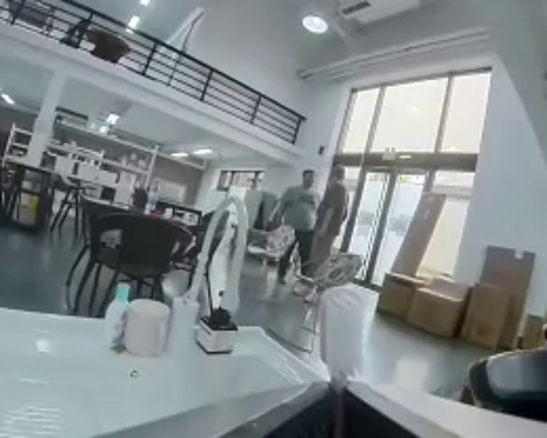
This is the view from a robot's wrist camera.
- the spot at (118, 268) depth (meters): 1.60
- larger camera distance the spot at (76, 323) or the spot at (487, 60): spot at (487, 60)
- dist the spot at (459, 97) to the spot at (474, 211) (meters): 2.23
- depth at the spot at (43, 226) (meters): 3.83
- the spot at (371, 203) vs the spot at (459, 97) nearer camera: spot at (459, 97)
